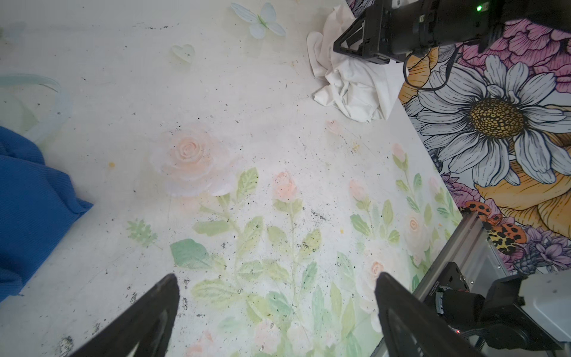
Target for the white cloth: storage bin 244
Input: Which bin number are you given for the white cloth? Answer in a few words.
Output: Bin 244
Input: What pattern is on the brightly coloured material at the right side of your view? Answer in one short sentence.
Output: It has large, bold flowers, including a black-and-white one with a yellow centre.
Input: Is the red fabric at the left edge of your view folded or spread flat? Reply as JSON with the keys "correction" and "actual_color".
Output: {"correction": "The fabric at the left edge is not red", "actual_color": "blue"}
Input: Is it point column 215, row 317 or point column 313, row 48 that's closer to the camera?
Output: That's point column 215, row 317.
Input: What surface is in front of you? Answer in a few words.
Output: A pale, floral-printed tabletop
